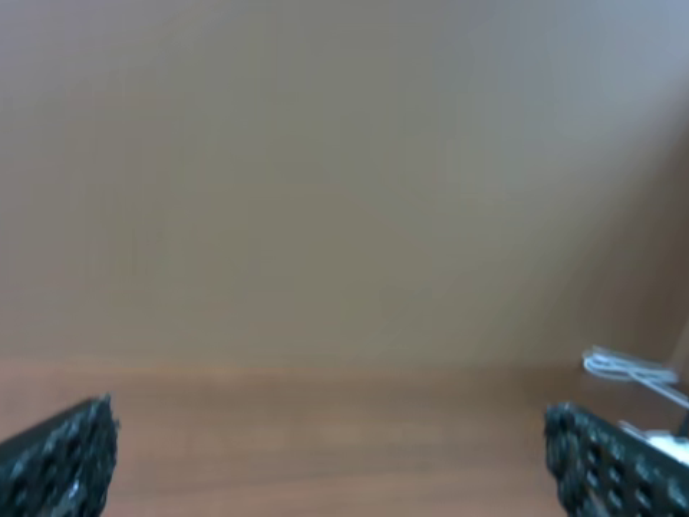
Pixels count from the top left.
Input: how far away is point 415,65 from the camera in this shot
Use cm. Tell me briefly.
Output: About 62 centimetres.
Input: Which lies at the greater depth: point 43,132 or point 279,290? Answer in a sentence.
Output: I think point 279,290.
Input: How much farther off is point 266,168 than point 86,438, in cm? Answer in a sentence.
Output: It's 53 centimetres deeper.
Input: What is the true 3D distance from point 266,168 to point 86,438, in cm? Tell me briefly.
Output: 55 centimetres
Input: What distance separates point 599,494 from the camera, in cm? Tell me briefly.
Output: Somewhere near 8 centimetres.
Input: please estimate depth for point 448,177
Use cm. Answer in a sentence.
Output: It's roughly 70 centimetres from the lens.
